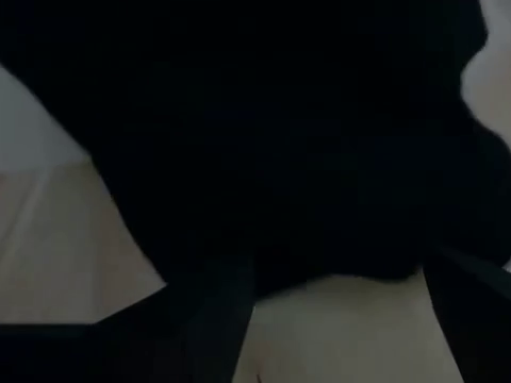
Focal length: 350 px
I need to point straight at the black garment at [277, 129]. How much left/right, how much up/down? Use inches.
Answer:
0.9 inches left and 1.2 inches up, then it's aligned.
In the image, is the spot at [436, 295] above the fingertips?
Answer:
No.
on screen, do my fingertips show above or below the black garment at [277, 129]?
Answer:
In the photo, the fingertips are below the black garment at [277, 129].
